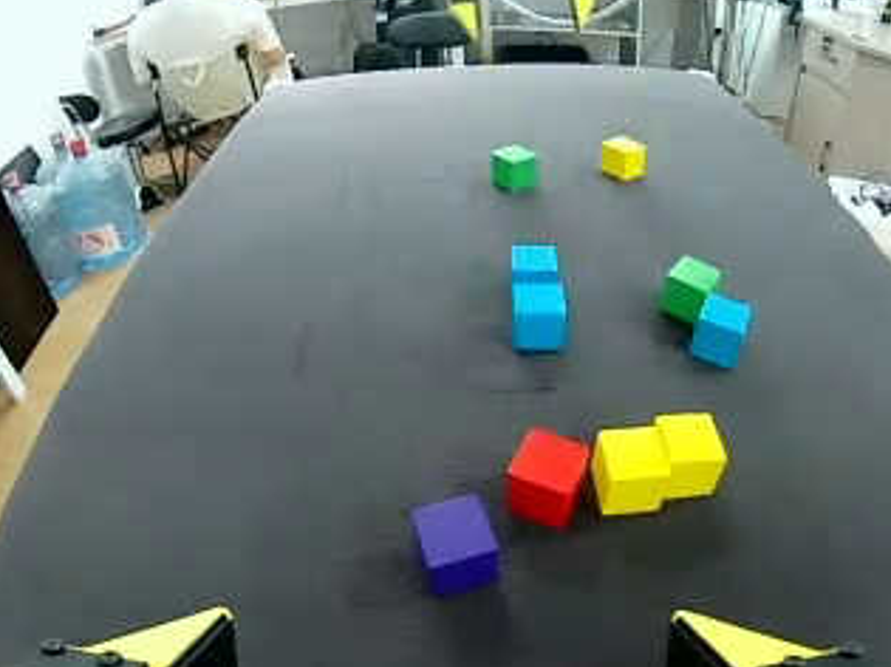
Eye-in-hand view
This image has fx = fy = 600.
If the photo is cropped starting at the lower edge, would the purple cube seen at [456, 538] be removed before the blue cube seen at [719, 332]?
[A] no
[B] yes
B
Taking error as where the robot ended minus where it should be, in image x increasing rightward: if it should be at the yellow cube seen at [694, 447] but ended at the purple cube seen at [456, 538], is the error negative or positive?
[A] positive
[B] negative
B
If a person described the yellow cube seen at [694, 447] as being to the left of the purple cube seen at [456, 538] here, did they get it right?
[A] yes
[B] no
B
To swap the blue cube seen at [719, 332] and the red cube seen at [550, 462], which way should someone at the camera slide the red cube seen at [550, 462], left or right?
[A] right
[B] left
A
For someone opposite the camera, to bring the blue cube seen at [719, 332] closer to the red cube seen at [550, 462], should I say move it to your left or right?
[A] right
[B] left
A
Ranking the objects by how close they appear to the image's bottom edge, closest first, does the blue cube seen at [719, 332] rank above the purple cube seen at [456, 538]?
[A] no
[B] yes
A
